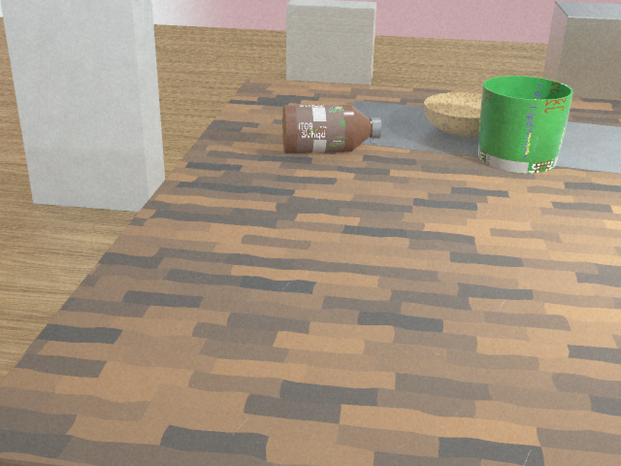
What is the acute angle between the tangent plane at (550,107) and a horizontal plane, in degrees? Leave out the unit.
90
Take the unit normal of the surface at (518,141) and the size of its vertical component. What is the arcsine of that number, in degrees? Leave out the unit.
3
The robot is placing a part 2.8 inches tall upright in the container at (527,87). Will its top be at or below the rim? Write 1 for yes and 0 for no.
1
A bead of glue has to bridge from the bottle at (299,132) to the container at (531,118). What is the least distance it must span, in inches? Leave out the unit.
5.4
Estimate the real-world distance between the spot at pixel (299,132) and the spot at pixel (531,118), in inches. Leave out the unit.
12.2
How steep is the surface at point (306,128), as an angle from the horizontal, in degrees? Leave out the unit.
69
